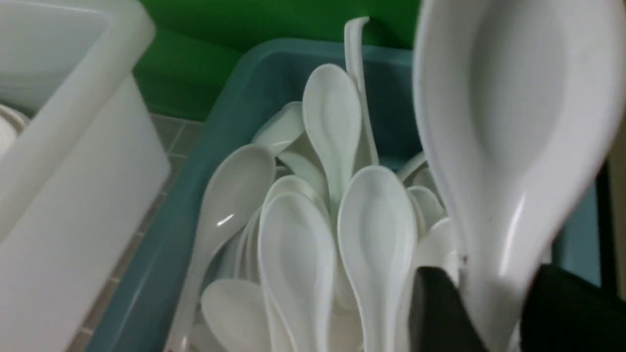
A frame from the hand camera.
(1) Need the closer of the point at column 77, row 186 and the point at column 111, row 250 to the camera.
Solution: The point at column 77, row 186.
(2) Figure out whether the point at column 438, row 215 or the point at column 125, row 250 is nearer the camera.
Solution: The point at column 438, row 215.
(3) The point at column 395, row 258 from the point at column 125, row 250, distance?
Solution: Approx. 22.9 centimetres.
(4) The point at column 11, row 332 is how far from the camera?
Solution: Approx. 25.5 centimetres.
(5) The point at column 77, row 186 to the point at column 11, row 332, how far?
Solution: Approx. 9.1 centimetres.
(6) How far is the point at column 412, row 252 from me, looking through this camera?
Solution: Approx. 21.1 centimetres.
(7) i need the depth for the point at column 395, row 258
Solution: Approx. 21.3 centimetres.
